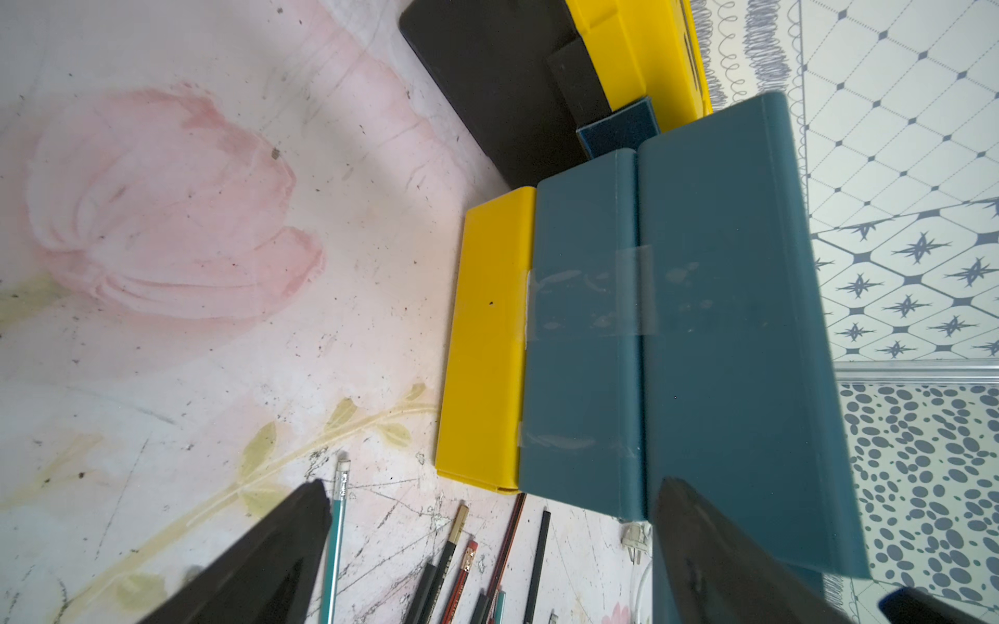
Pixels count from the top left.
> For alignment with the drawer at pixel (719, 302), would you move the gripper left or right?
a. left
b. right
b
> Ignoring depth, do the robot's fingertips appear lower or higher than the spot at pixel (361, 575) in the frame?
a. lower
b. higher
b
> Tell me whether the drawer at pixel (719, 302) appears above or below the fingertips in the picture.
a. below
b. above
b
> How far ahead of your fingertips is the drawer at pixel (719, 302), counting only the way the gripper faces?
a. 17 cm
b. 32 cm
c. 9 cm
c
